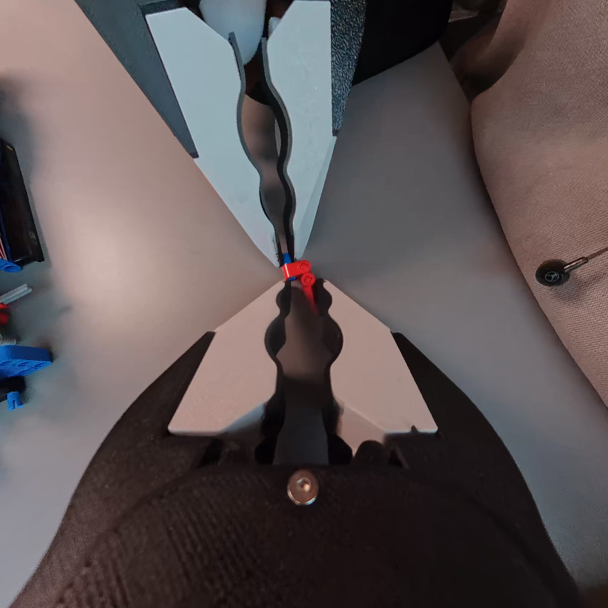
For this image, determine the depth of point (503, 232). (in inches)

6.5 inches

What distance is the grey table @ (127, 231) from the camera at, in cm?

16.7 centimetres

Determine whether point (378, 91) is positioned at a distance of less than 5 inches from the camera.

no

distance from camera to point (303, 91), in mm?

106 millimetres

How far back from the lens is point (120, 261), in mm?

161 millimetres

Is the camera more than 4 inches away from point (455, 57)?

yes

